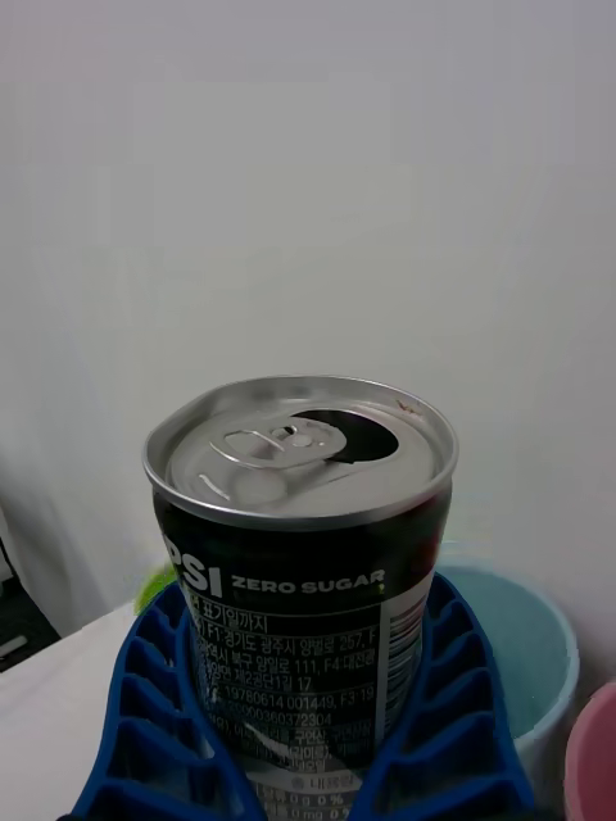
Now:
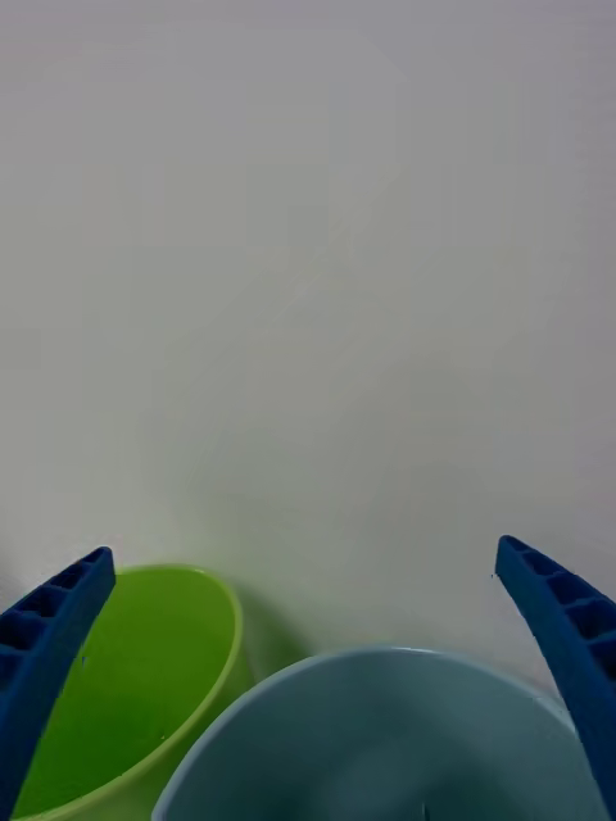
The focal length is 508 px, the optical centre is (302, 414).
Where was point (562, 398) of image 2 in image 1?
[528, 386]
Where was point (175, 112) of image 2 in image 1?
[299, 221]
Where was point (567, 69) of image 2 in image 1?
[511, 207]
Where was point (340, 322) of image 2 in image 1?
[399, 346]
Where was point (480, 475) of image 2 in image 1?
[487, 440]
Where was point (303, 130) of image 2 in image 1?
[375, 233]
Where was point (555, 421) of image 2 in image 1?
[526, 401]
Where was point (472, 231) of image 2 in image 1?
[471, 290]
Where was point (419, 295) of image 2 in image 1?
[444, 327]
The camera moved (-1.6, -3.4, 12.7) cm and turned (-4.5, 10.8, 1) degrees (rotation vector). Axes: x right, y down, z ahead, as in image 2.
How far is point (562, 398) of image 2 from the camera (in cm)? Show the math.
Same point in image 1: (528, 386)
Lens distortion: small
With the camera's turn undone = (528, 386) rotated by (4.5, -10.8, -1) degrees = (421, 346)
Disparity in x = 421 − 562 = -141 px
Pixels from centre = 421 − 302 = 119 px
Depth = (focal length × move right − pixels from centre × move ahead) ÷ disparity = (508 × (-1.6) − 119 × 12.7) ÷ (-141) = (-812.8 − 1511.3) ÷ (-141) = -2324.1 ÷ (-141) = 16.5 cm
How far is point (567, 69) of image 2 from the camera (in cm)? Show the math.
Same point in image 1: (511, 207)
Lens distortion: too large to triangulate
Estimated depth ≈ 13.6 cm
